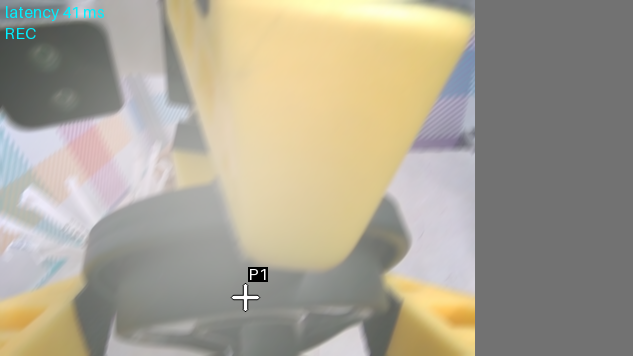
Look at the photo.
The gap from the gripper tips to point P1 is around 45 mm.
